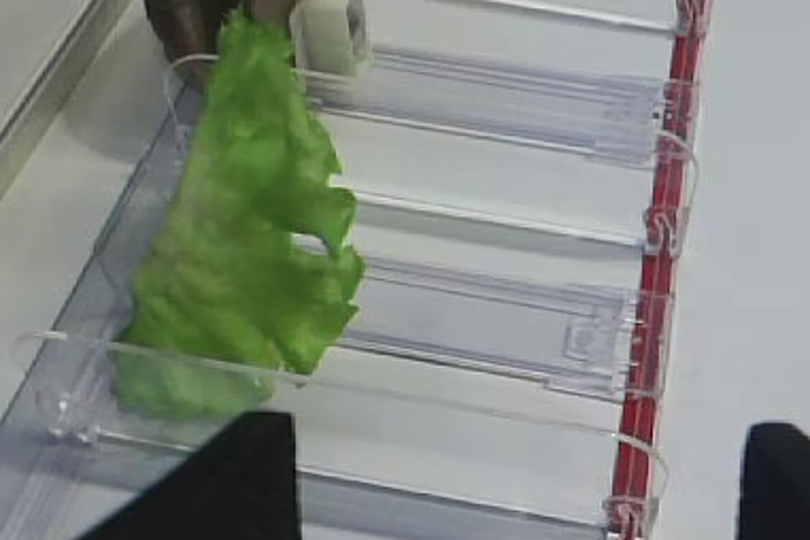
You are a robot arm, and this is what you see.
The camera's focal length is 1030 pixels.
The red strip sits 225 millimetres from the gripper's fingertips.
